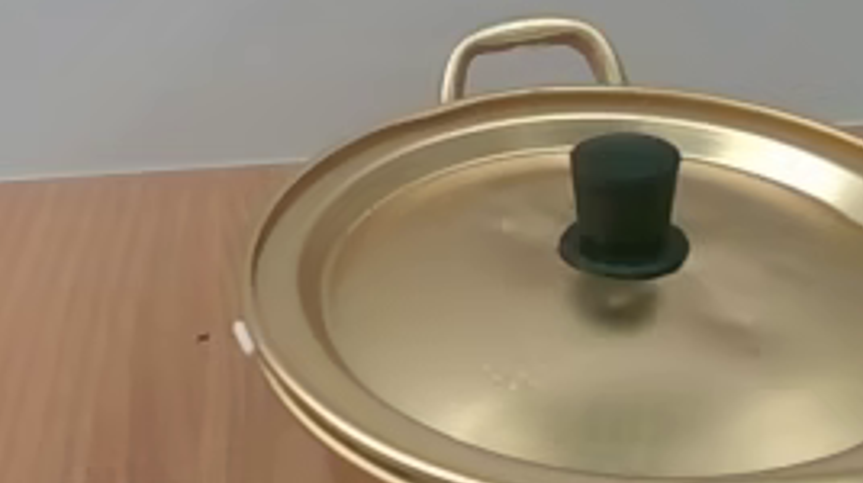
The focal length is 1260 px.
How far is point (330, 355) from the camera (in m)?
0.267
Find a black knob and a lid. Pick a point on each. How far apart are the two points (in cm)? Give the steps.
Black knob: at (619, 236), depth ≈ 27.0 cm
Lid: at (590, 297), depth ≈ 26.6 cm
Difference in the image plane ≈ 1.5 cm
Depth difference = 27.0 − 26.6 = 0.4 cm
Total distance = √(difference in the image plane² + depth difference²) = √(1.5² + 0.4²) = 1.6 cm
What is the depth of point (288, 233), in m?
0.307
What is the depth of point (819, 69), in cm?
47.5
